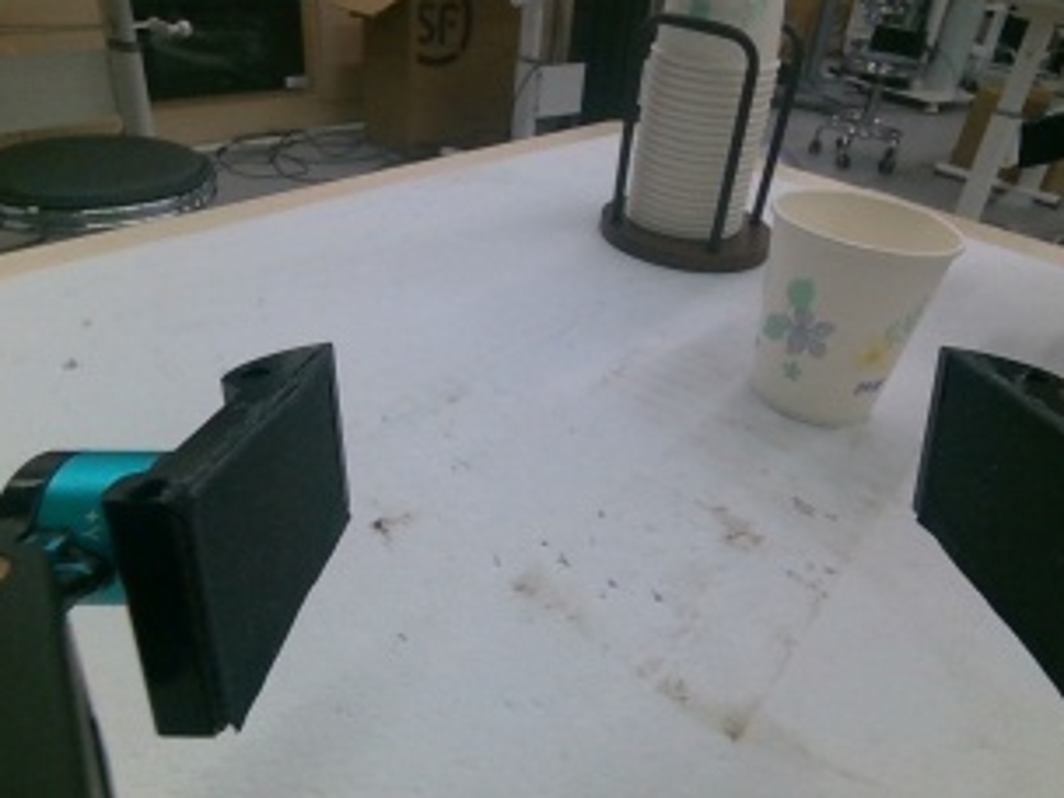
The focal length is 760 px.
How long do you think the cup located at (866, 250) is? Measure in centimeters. 9.6 centimetres
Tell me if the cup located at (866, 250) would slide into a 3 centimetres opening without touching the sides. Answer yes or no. no
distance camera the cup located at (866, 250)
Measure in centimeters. 26.4 centimetres
